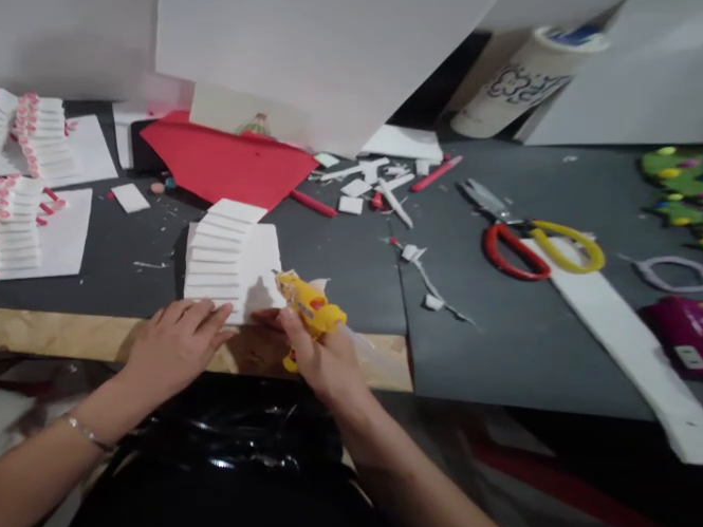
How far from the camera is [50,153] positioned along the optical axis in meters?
0.368

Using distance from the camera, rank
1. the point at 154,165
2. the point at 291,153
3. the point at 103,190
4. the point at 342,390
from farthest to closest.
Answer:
the point at 291,153, the point at 154,165, the point at 103,190, the point at 342,390

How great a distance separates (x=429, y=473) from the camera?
33.6 cm

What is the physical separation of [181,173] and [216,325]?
11.97 inches

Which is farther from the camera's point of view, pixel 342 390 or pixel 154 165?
pixel 154 165

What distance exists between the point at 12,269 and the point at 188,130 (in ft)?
1.319

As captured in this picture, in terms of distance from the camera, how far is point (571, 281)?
577 mm

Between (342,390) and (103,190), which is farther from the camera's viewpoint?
(103,190)

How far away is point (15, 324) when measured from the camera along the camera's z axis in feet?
0.922

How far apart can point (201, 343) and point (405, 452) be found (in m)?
0.199

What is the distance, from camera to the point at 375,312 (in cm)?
46.0

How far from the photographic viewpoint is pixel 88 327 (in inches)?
12.39

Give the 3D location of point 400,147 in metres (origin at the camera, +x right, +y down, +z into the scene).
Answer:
(0.073, -0.254, 0.632)

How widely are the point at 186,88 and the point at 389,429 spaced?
0.713 m

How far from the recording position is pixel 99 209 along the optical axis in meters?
0.386

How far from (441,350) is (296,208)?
0.943ft

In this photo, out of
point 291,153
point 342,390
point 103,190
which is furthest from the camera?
point 291,153

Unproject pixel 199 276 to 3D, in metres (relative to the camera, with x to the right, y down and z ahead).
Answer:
(-0.169, 0.023, 0.374)

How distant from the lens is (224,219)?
39.5cm

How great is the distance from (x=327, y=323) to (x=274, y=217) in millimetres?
243

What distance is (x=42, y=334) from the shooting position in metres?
0.290

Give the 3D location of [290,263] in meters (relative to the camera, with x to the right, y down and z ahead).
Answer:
(-0.074, 0.002, 0.459)
